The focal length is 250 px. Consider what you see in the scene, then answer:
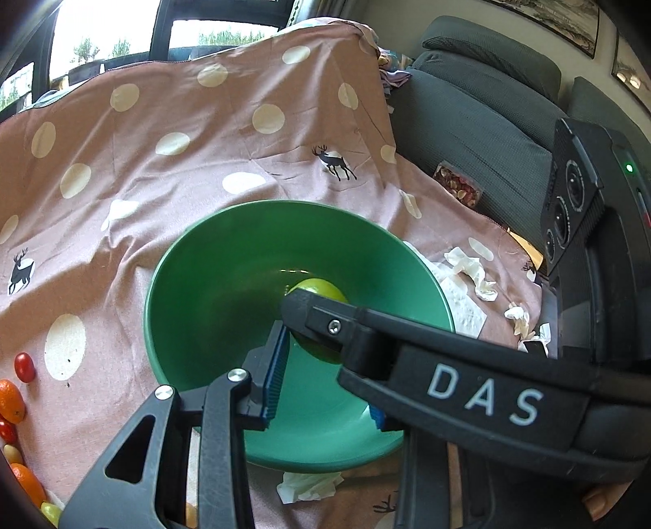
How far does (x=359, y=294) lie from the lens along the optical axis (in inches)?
9.16

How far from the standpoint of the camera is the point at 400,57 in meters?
0.69

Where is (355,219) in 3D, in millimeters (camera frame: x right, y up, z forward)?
(25, 40, 210)

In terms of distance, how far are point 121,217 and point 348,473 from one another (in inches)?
13.12

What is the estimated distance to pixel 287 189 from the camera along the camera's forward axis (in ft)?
1.20

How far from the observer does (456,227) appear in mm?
473

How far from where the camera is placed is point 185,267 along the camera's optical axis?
15.5cm

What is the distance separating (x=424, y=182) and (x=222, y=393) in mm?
579

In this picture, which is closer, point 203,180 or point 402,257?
point 402,257

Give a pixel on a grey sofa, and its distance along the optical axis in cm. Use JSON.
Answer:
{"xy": [468, 118], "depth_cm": 51.9}

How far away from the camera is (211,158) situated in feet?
1.22

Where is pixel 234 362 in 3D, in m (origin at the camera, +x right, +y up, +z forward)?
(-0.068, -0.072, 0.167)

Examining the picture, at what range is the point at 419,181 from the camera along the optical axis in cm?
53.1

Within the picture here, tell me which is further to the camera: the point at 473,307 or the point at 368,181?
the point at 368,181

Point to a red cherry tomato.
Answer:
[25,367]

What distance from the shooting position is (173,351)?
12.0 centimetres

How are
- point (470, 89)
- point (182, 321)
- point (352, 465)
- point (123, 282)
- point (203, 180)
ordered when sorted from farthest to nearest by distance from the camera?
point (470, 89) → point (203, 180) → point (123, 282) → point (182, 321) → point (352, 465)

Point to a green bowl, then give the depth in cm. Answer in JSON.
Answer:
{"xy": [212, 285], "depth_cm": 18.0}

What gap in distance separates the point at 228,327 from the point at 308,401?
8.4cm

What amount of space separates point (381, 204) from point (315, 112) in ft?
0.77
